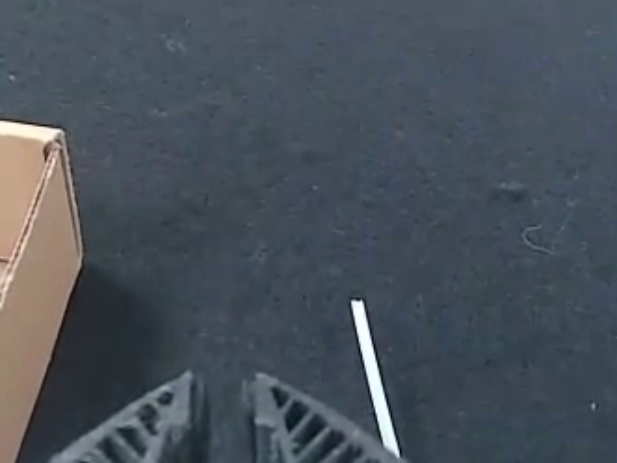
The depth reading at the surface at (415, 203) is 29.4 cm.
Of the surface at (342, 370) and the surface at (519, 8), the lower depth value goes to the surface at (342, 370).
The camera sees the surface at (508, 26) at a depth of 36.4 cm.
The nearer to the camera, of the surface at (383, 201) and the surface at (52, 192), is the surface at (52, 192).
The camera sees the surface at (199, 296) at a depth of 26.1 cm.
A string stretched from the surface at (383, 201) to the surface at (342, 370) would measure 7.0 cm.
